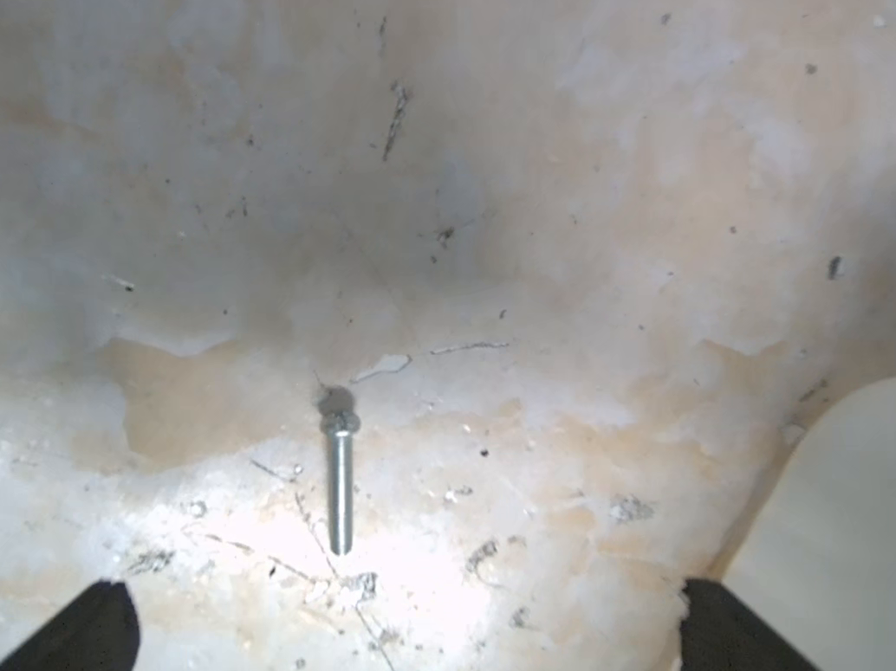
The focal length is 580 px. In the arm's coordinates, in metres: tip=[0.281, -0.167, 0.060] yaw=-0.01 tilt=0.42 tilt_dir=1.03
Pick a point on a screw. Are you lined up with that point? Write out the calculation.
Screw: pixel (342, 423)
Where the gripper would land: (375, 473)
Offset right in the picture ≈ -0.008 m
Offset up in the picture ≈ 0.015 m
Picture right, in the arm's axes = (cos(yaw), sin(yaw)) = (cos(-0.01), sin(-0.01)) = (1.000, -0.010)
Picture up, in the arm's axes = (-sin(yaw), cos(yaw)) = (0.010, 1.000)
Move = offset right × picture right + offset up × picture up = -0.008 × (1.000, -0.010) + 0.015 × (0.010, 1.000) = (-0.008, 0.015) m
Goal = tip + move = (0.281, -0.167) + (-0.008, 0.015) = (0.273, -0.152) m
Length of the move = √((-0.008)² + 0.015²) = 0.017 m
Lined up (within 0.02 m)? 0.017 < 0.02, so yes
